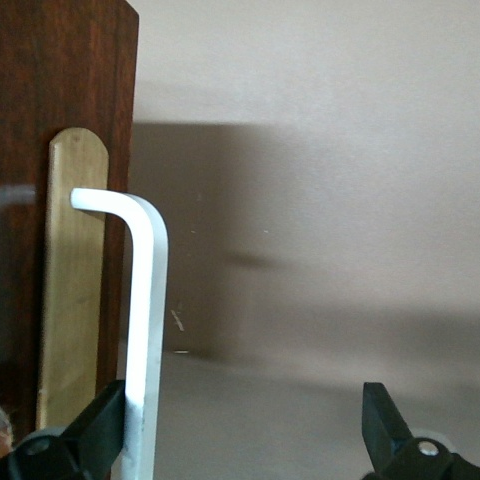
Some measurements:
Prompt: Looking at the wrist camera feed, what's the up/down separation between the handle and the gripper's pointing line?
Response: That's 7.1 cm up, gripper frame.

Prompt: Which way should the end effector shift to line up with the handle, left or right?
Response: From what I can see, left.

